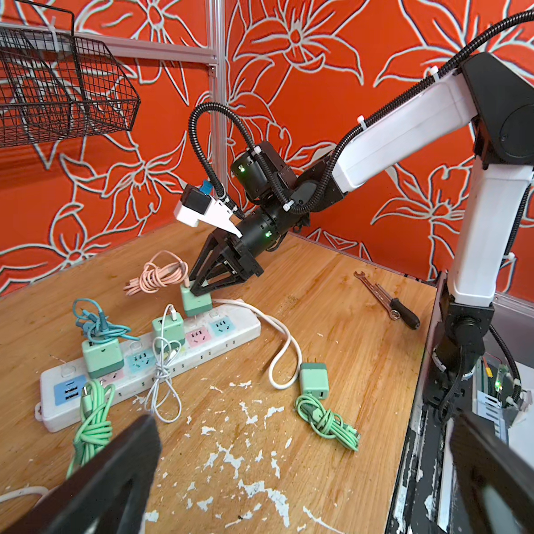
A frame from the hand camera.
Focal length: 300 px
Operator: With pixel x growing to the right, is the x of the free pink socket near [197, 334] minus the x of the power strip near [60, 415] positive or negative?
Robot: positive
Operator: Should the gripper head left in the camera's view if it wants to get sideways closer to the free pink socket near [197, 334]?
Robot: yes
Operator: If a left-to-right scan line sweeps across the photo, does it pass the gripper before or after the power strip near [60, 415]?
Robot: after
